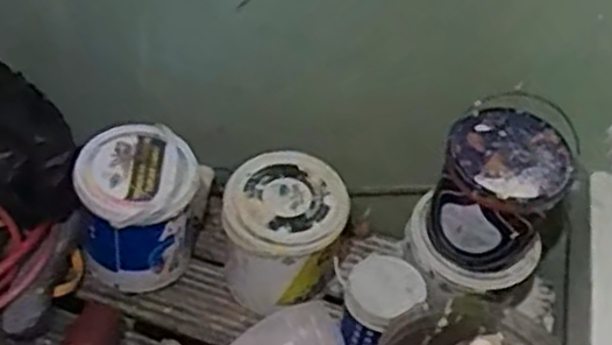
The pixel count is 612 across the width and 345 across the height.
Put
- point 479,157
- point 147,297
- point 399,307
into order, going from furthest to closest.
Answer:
point 147,297
point 399,307
point 479,157

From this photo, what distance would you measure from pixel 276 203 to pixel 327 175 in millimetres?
87

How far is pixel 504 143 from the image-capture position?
1.04 m

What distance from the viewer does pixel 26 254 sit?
1.20 metres

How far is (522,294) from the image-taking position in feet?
4.30

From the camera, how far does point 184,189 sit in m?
1.13

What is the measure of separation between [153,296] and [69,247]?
15.4cm

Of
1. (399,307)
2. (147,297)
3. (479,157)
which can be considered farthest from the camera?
(147,297)

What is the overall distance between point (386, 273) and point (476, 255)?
0.401ft

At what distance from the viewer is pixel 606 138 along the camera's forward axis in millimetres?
1150

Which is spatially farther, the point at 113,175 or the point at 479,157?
the point at 113,175

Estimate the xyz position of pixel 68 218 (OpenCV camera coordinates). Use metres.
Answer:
(-0.362, 0.070, 1.219)

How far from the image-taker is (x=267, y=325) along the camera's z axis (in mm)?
1162

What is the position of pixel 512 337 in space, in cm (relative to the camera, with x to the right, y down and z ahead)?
(26.8, 21.5, 109.0)

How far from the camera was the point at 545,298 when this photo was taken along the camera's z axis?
1.32 meters

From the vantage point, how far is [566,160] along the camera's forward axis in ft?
3.40

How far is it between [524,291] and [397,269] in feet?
0.93

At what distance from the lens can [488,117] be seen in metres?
1.07

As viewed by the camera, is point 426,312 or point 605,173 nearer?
point 426,312

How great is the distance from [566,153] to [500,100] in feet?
0.36

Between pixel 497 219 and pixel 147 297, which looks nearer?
pixel 497 219

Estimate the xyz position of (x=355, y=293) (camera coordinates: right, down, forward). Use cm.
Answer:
(6.8, 16.7, 113.9)

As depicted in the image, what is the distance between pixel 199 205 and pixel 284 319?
0.27 m
